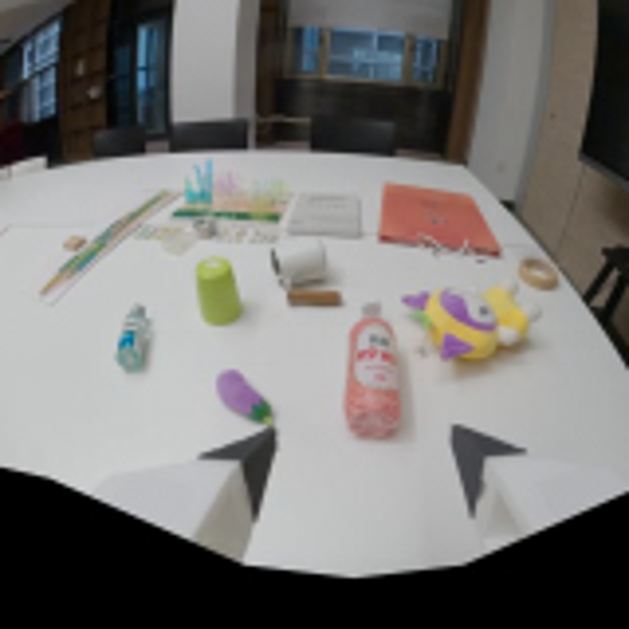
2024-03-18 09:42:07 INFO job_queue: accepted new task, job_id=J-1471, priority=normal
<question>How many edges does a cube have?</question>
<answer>Twelve edges</answer>
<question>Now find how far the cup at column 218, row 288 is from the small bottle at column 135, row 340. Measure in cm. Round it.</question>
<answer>Best guess: 15 cm.</answer>
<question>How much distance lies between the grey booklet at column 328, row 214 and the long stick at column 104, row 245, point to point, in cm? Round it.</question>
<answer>Looks like 58 cm.</answer>
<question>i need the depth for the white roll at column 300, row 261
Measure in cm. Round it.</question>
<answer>Estimated at 58 cm.</answer>
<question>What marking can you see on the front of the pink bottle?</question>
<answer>It has a white label with red and dark printing on it.</answer>
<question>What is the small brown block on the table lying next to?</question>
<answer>It is lying next to the white cylindrical object that is on its side.</answer>
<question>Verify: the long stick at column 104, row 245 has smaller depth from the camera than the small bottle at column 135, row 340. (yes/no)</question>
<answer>no</answer>
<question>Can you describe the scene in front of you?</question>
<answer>I'm looking across a large white table in a room with dark chairs and windows at the far side. Scattered on the table are bottles, a green cup, a toy eggplant, a colourful plush toy, a roll of tape and some flat items like a red-orange folder. My two gripper fingers are visible at the near edge.</answer>
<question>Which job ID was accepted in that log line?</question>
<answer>The accepted job ID was J-1471.</answer>
